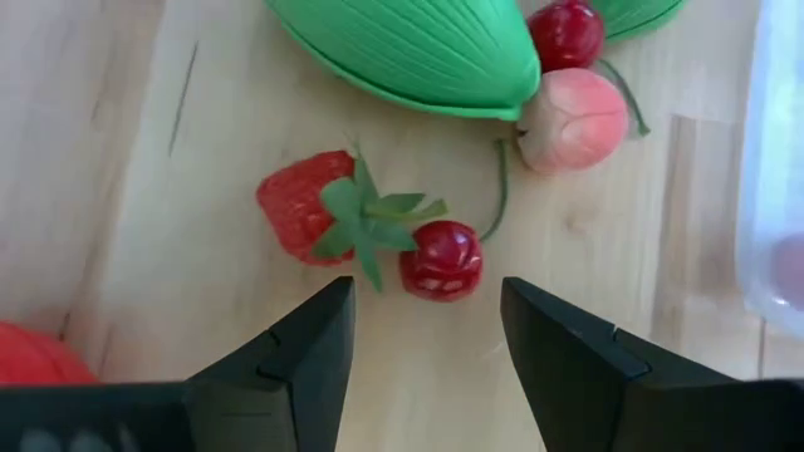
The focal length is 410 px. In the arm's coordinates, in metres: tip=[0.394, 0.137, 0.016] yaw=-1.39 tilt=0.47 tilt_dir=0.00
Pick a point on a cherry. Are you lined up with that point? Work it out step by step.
Cherry: pixel (441, 261)
Spot straight below the gripper: (436, 295)
Error right in the image ≈ 0.001 m
Error up in the image ≈ 0.010 m
Image right, in the arm's axes = (cos(yaw), sin(yaw)) = (cos(-1.39), sin(-1.39)) = (0.180, -0.984)
Image up, in the arm's axes = (-sin(yaw), cos(yaw)) = (0.984, 0.180)
Move = error right × image right + error up × image up = 0.001 × (0.180, -0.984) + 0.010 × (0.984, 0.180) = (0.010, 0.001) m
Goal = tip + move = (0.394, 0.137) + (0.010, 0.001) = (0.404, 0.138) m
Distance to move = √(0.010² + 0.001²) = 0.010 m
Lined up (within 0.02 m)? 0.010 < 0.02, so yes
